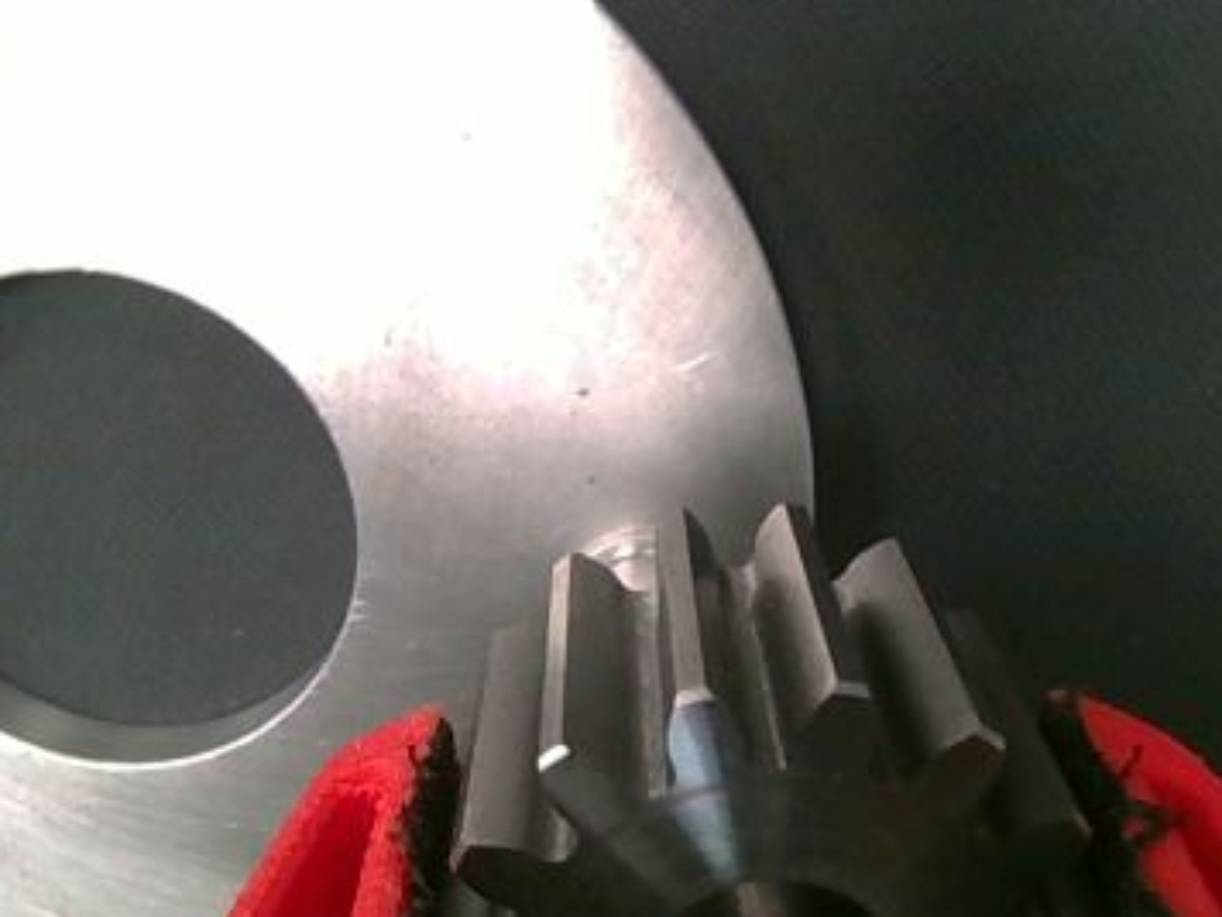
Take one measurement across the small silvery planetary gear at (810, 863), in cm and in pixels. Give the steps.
True size ~ 3.7 cm
Edges: (458, 844), (1074, 878)
Size in the image = sqrt((1074 - 458)**2 + (878 - 844)**2) = 617 px
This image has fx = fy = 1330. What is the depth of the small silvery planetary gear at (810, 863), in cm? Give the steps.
Distance = focal length * true size / size in the image = 1330 * 3.7 / 617 = 8.0 cm
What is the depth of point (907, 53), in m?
0.117
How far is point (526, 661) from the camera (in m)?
0.092
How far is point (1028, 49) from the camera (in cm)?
11.7
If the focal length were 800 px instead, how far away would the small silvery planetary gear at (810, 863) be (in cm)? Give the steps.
Distance = focal length * true size / size in the image = 800 * 3.7 / 617 = 4.8 cm
